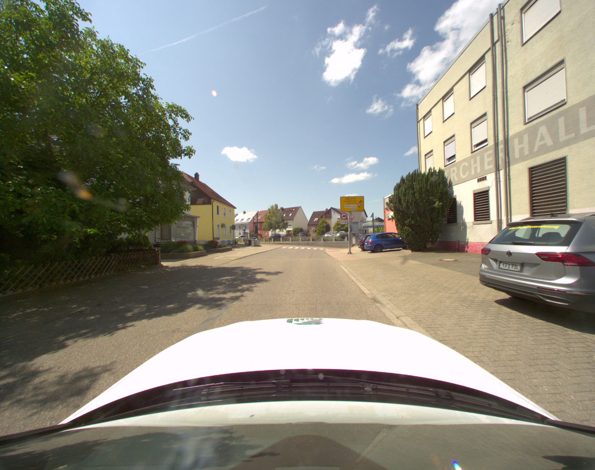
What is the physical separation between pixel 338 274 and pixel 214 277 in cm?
479

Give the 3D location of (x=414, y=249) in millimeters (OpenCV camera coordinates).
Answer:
(7421, 1024, 14612)

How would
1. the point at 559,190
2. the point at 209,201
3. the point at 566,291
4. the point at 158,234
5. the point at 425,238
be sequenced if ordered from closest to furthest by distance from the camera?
1. the point at 566,291
2. the point at 559,190
3. the point at 425,238
4. the point at 158,234
5. the point at 209,201

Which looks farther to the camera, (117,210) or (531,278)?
(117,210)

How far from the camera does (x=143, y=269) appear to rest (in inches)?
440

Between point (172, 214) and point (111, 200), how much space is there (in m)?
3.56

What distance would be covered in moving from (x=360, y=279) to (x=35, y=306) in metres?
8.83

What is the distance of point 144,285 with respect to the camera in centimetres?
792

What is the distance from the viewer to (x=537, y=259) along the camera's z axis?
3.43 m

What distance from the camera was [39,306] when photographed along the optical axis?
564 cm

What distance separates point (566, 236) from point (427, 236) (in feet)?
38.5

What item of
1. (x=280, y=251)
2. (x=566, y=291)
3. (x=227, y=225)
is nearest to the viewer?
(x=566, y=291)

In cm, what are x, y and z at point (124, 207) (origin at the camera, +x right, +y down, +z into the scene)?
(-681, -101, 857)

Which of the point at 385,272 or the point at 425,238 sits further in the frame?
the point at 425,238

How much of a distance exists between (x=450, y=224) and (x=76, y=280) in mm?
18937

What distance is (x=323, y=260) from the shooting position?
1336cm

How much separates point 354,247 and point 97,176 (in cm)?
2287

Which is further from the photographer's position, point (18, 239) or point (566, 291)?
point (18, 239)

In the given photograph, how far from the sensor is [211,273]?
968 cm

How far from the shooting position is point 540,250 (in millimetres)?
3398

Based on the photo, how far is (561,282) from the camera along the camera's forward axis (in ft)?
10.3

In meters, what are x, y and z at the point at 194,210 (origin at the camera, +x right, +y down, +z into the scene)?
(-15.59, -3.35, 32.39)

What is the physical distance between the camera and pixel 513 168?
32.3 feet
